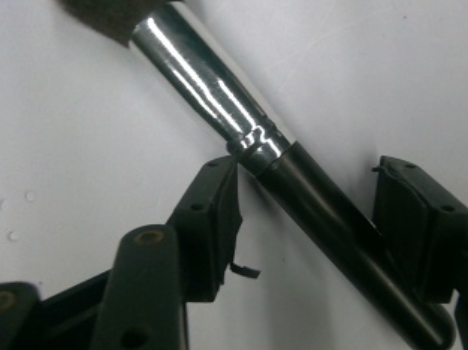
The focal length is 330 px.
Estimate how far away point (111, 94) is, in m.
0.102
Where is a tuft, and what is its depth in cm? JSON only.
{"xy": [111, 14], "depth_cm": 9.2}
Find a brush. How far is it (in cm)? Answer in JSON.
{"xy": [151, 24], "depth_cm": 8.0}
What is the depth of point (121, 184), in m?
0.104
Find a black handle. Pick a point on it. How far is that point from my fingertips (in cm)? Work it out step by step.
Where the fingertips would meet: at (307, 199), depth ≈ 11.2 cm
Black handle: at (316, 204), depth ≈ 8.7 cm
Ahead = object depth - fingertip depth = 8.7 - 11.2 = -2.5 cm
Right of the fingertips ≈ 0.0 cm
Down from the fingertips ≈ -0.1 cm
Distance = √(ahead² + right² + down²) = √((-2.5)² + 0.0² + (-0.1)²) = 2.5 cm
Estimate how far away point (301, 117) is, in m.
0.103
